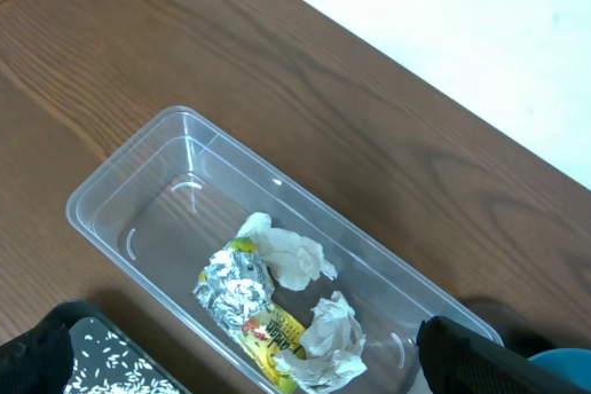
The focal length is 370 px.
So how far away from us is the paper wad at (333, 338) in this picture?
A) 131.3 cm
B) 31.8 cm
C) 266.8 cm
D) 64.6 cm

B

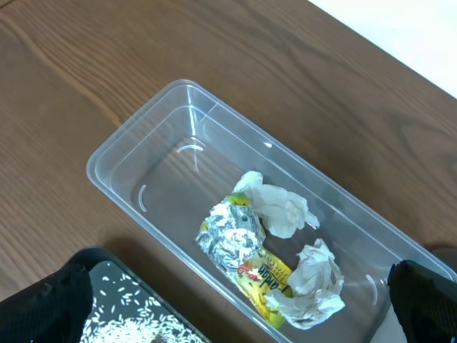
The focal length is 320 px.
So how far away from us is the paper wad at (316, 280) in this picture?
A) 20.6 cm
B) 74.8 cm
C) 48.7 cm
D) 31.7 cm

D

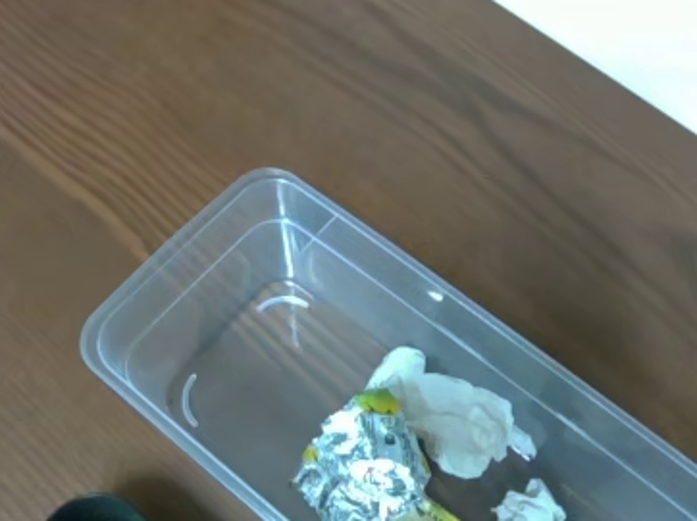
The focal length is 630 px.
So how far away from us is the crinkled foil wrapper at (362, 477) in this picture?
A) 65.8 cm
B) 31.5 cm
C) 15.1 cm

B

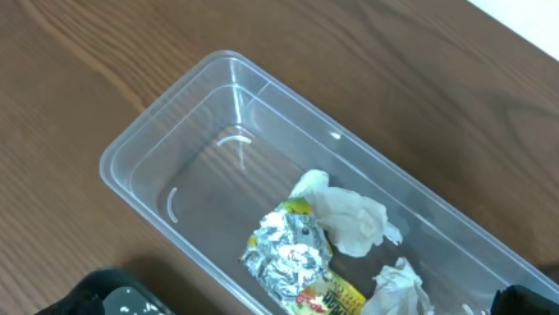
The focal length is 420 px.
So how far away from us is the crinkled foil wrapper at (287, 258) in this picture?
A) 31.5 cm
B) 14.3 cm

A

